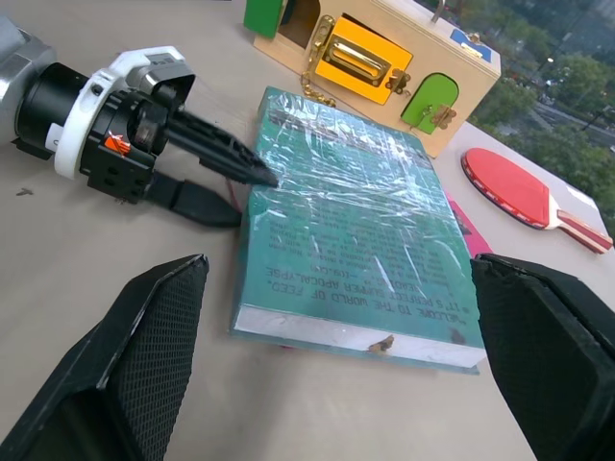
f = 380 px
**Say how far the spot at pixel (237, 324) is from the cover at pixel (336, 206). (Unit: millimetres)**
roughly 101 mm

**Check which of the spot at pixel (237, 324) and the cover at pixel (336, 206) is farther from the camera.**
the cover at pixel (336, 206)

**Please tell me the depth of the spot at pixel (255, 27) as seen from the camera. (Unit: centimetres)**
roughly 43 cm

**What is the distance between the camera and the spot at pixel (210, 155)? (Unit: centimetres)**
roughly 21 cm

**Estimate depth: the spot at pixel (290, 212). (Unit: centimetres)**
roughly 23 cm

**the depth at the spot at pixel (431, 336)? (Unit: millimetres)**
roughly 202 mm

